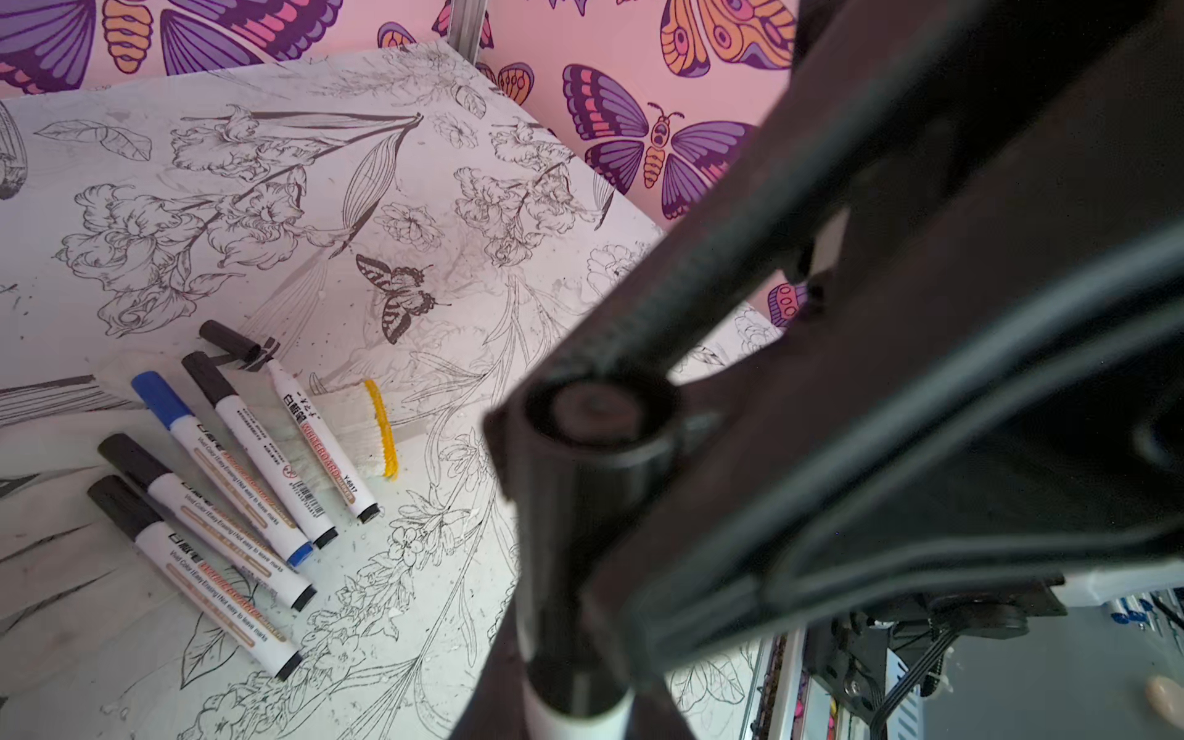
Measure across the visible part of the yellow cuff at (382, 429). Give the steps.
Real size ~ 7.1 cm
Edges: (372, 380), (393, 480)
Size in pixels = sqrt((393 - 372)**2 + (480 - 380)**2) = 102 px
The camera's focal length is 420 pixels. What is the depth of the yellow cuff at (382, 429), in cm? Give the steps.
Depth = focal length * real size / size in pixels = 420 * 7.1 / 102 = 29.2 cm
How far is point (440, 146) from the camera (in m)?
0.487
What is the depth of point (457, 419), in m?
0.328
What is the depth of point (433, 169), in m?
0.461
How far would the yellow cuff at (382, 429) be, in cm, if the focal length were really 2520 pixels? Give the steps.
Depth = focal length * real size / size in pixels = 2520 * 7.1 / 102 = 175.4 cm
